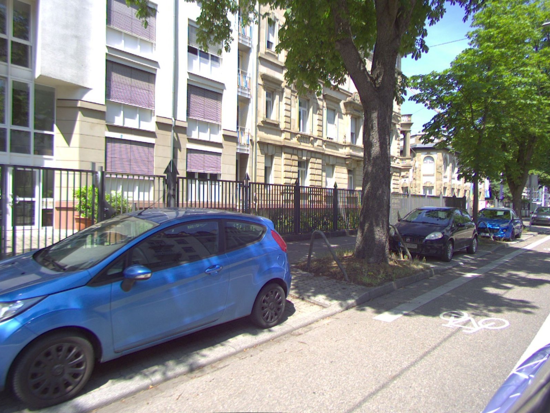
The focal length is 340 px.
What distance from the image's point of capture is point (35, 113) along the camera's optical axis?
45.5ft

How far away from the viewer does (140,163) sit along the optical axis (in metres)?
14.1

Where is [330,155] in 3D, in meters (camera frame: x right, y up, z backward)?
(3.90, 3.50, -24.50)

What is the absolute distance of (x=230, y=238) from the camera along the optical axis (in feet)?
15.6

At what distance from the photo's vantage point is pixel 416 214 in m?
11.9

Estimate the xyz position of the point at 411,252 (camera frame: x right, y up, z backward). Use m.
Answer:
(3.37, -1.10, -8.78)

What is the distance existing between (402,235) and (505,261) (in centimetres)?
356

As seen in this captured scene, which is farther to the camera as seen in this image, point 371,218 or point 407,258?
point 407,258

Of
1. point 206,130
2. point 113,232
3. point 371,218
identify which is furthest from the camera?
point 206,130

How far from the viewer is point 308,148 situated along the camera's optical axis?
22402 millimetres

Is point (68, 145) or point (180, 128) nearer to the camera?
point (68, 145)

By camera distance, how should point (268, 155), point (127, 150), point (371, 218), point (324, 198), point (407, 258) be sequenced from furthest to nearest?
point (324, 198) → point (268, 155) → point (127, 150) → point (407, 258) → point (371, 218)

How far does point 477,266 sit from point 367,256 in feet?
11.3

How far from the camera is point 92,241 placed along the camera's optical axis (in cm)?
325

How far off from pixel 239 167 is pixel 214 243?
576 inches

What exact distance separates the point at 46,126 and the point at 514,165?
83.5ft

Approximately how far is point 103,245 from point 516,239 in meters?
18.3

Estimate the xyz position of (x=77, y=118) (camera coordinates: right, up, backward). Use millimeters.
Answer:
(-7415, 3179, -12251)

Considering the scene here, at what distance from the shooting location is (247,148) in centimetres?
1870

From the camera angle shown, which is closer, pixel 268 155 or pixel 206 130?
pixel 206 130

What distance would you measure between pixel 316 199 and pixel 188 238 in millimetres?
19088

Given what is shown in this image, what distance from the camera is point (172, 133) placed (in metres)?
15.1

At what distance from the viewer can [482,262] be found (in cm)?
976
